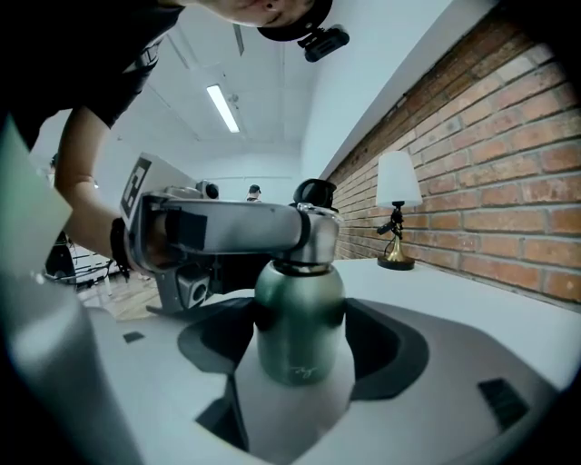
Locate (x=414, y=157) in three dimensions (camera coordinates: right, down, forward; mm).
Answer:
(448, -283, 386)

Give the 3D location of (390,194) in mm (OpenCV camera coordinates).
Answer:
(302, -119, 381)

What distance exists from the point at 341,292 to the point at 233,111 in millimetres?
3358

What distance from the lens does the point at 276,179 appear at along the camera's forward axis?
3.125m

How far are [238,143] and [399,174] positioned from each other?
3.827m

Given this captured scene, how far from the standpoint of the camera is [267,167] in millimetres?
3101

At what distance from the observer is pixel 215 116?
84.46 inches

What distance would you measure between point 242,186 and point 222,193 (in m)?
0.526

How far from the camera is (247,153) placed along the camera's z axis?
3.043m

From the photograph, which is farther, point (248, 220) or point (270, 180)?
point (270, 180)

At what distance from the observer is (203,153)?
2890 mm

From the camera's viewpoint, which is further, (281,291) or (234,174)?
(234,174)

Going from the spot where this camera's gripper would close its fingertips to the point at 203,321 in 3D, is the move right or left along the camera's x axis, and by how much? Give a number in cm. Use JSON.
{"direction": "left", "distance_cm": 3.4}

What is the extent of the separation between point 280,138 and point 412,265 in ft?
12.652

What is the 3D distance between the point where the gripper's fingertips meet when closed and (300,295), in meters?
0.040

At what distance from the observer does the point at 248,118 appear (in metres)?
2.349

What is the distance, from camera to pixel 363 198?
0.852 m

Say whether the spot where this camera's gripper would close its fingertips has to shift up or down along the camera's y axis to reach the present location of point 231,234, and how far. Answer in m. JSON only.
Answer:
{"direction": "up", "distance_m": 0.052}

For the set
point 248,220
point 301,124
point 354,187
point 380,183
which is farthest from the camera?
point 301,124

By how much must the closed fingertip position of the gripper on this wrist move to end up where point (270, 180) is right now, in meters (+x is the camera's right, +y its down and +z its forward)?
(-0.601, -1.285, 3.009)

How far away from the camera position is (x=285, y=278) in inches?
2.87

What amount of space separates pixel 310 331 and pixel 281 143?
385.4cm

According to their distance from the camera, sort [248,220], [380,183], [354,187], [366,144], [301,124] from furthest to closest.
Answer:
1. [301,124]
2. [354,187]
3. [366,144]
4. [380,183]
5. [248,220]

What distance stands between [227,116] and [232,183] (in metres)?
1.486

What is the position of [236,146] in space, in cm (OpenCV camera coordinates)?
(-153.2, -217.8, 300.2)

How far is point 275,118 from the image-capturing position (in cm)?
242.6
